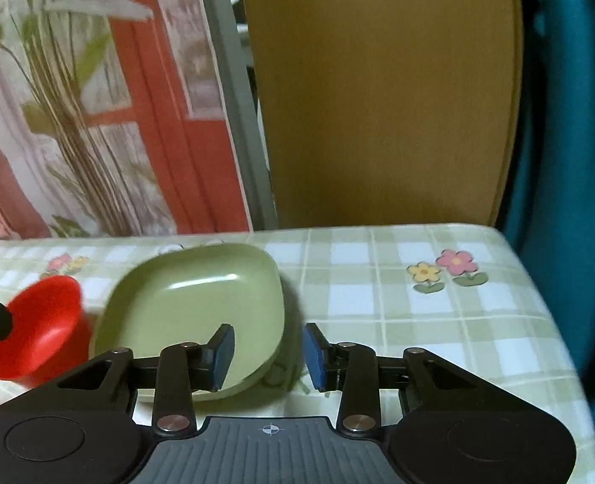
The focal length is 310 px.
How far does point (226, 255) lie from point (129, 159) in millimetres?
198

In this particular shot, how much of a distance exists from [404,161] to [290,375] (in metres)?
0.269

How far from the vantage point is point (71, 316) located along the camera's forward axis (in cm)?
22.9

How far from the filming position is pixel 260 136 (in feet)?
1.205

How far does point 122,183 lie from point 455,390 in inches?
16.59

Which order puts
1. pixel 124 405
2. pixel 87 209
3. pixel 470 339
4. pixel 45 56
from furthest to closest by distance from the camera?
1. pixel 87 209
2. pixel 45 56
3. pixel 470 339
4. pixel 124 405

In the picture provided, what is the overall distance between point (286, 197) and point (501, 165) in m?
0.271

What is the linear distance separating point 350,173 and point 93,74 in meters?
0.330

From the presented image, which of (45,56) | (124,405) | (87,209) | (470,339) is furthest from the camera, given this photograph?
(87,209)

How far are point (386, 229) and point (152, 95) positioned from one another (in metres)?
0.292

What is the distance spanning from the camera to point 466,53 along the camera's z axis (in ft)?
0.816

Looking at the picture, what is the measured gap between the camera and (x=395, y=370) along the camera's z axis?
8.0 cm

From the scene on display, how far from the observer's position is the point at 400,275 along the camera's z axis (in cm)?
26.7

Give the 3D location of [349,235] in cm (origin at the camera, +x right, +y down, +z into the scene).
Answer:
(5.3, -0.7, 32.4)

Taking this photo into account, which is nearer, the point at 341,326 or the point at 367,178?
the point at 341,326

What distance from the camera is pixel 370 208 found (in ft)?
1.287

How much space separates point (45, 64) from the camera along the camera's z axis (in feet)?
0.801

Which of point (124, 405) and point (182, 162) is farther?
point (182, 162)

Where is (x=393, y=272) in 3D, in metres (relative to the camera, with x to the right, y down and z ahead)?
(0.086, 0.026, 0.272)

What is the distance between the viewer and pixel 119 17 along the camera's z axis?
8.89 inches

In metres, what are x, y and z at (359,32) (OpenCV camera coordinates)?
(0.067, -0.216, 0.269)

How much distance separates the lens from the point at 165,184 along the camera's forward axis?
0.358 metres

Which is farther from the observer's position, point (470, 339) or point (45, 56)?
point (45, 56)
